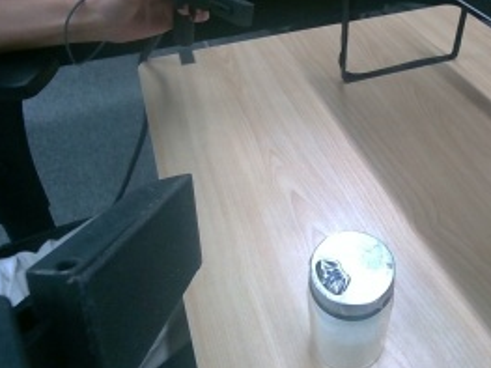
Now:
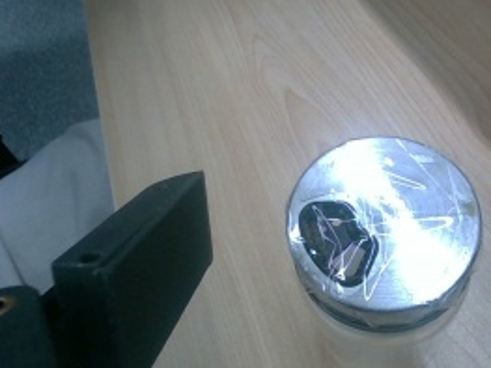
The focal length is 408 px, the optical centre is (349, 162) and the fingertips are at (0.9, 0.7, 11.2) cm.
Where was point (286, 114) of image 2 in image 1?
[291, 208]
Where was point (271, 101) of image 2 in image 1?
[282, 198]
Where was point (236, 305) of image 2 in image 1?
[257, 328]
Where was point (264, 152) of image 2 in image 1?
[276, 232]
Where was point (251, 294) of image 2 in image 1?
[267, 321]
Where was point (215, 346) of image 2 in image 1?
[245, 351]
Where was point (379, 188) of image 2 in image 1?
[351, 255]
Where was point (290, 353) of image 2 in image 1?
[292, 358]
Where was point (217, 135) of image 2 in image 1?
[245, 219]
